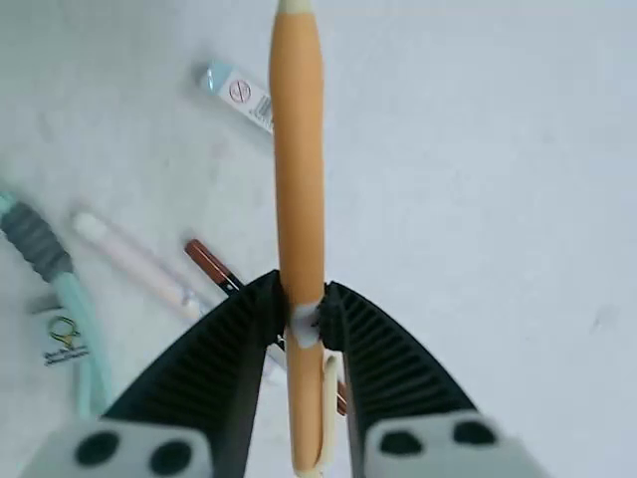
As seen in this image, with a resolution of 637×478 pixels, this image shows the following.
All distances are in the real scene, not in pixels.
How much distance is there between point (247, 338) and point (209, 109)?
0.197 metres

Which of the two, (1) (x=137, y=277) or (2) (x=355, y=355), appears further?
(1) (x=137, y=277)

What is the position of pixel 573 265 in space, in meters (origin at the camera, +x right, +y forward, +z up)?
(0.204, 0.375, -0.022)

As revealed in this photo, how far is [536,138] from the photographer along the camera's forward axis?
1.152 ft

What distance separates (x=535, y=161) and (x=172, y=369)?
0.336m

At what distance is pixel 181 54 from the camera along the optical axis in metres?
0.260

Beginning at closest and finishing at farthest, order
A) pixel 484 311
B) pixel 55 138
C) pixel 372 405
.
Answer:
pixel 372 405 < pixel 55 138 < pixel 484 311

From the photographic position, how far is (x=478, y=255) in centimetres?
34.9

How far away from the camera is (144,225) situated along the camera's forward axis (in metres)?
0.267

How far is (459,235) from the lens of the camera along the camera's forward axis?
0.342 metres

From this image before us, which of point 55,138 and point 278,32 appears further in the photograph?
point 55,138

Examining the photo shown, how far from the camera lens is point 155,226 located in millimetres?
269

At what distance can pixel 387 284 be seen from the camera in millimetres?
326

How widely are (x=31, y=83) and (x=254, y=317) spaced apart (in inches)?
8.25

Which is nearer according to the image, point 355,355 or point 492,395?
point 355,355

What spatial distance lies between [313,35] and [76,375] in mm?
244

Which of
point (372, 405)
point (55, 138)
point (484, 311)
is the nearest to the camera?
point (372, 405)

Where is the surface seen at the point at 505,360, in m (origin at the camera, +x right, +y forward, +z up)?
(0.144, 0.366, -0.099)

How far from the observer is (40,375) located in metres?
0.256

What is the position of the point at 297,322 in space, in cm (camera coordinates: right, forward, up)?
(-0.9, 13.3, -2.4)

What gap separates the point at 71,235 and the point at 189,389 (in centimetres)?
20.0

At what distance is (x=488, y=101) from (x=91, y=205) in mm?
277

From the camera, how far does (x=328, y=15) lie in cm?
28.2
